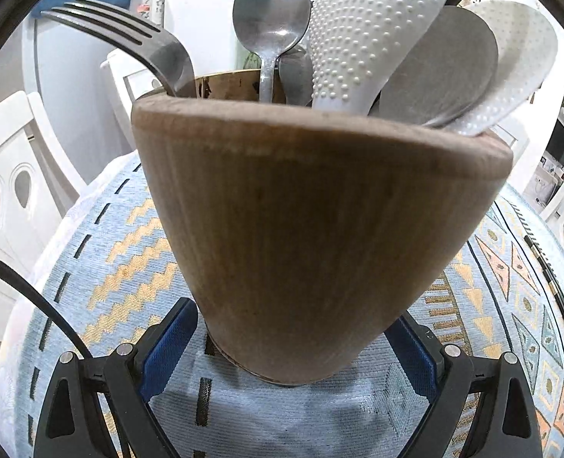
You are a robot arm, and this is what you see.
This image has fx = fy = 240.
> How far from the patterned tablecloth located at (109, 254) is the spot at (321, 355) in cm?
roughly 16.5 centimeters
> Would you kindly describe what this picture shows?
A brown, tapered container full of utensils stands on a patterned blue cloth between the black gripper fingers, with white chairs in the background.
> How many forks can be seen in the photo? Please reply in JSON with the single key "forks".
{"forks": 1}
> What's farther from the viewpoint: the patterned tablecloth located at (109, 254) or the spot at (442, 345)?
Farther: the patterned tablecloth located at (109, 254)
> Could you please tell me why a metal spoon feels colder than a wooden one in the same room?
Metal conducts heat away from your hand faster than wood does, so it feels colder even at the same temperature.
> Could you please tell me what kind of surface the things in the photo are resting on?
A table with a patterned cloth
